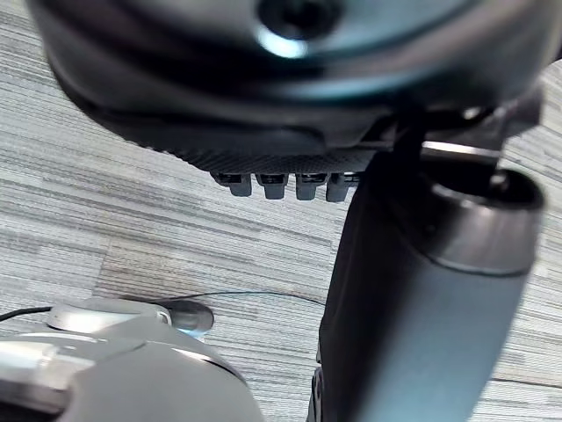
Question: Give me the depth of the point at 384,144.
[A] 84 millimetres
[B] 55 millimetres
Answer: [B] 55 millimetres

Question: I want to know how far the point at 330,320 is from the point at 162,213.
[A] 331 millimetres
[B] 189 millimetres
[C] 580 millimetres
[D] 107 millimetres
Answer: [C] 580 millimetres

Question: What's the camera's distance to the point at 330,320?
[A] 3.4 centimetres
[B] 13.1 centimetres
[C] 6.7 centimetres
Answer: [C] 6.7 centimetres

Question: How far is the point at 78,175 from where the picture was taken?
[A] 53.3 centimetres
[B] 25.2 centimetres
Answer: [A] 53.3 centimetres

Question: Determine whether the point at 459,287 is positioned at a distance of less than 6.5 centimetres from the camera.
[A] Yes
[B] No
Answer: [A] Yes

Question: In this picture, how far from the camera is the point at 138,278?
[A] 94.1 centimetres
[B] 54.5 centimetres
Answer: [B] 54.5 centimetres

